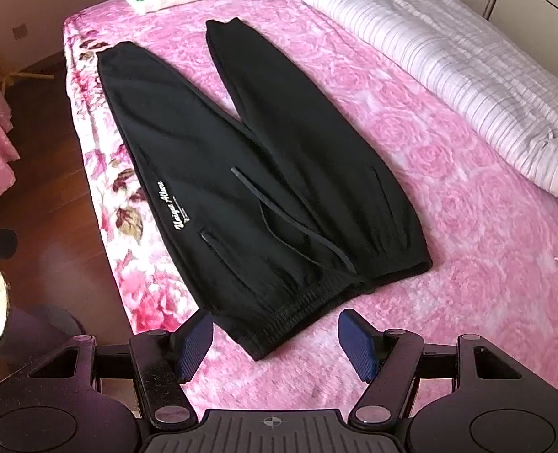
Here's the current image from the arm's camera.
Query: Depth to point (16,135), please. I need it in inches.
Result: 54.0 in.
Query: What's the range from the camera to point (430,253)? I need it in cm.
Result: 55.3 cm.
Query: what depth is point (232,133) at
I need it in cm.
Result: 62.9 cm.
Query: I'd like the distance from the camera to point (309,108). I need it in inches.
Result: 28.2 in.
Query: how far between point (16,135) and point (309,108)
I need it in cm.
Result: 160.4 cm.
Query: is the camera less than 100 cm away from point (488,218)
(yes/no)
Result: Yes.
